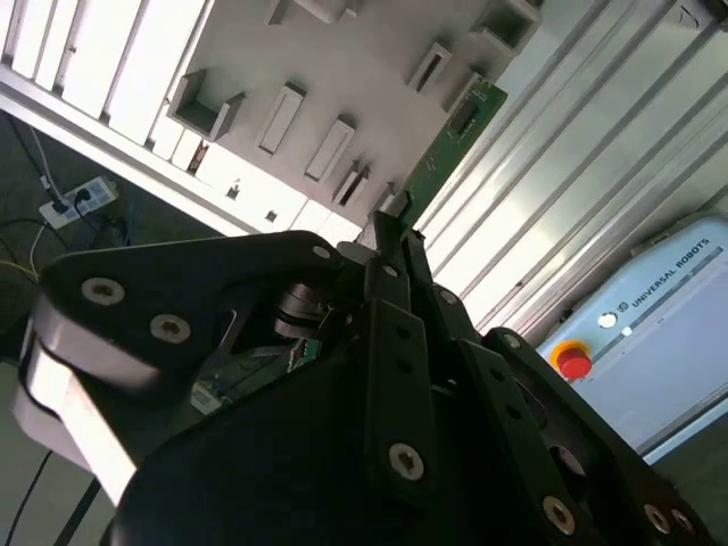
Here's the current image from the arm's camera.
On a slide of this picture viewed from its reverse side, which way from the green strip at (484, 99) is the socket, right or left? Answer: right
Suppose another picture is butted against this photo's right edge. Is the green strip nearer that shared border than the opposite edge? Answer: yes
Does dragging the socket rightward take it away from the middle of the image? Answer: no
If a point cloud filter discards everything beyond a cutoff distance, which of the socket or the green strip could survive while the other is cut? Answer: the green strip
